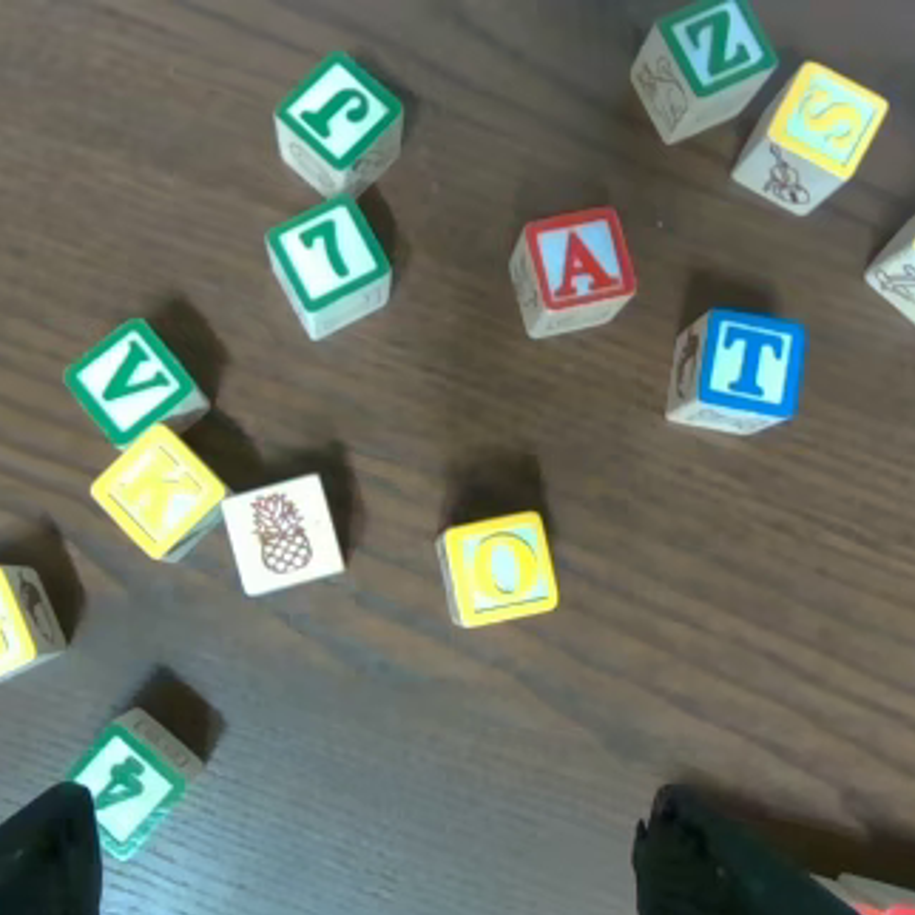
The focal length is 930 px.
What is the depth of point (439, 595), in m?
0.303
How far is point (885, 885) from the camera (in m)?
0.288
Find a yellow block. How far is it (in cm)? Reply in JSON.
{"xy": [157, 493], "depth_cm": 27.5}
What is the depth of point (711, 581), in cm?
30.4
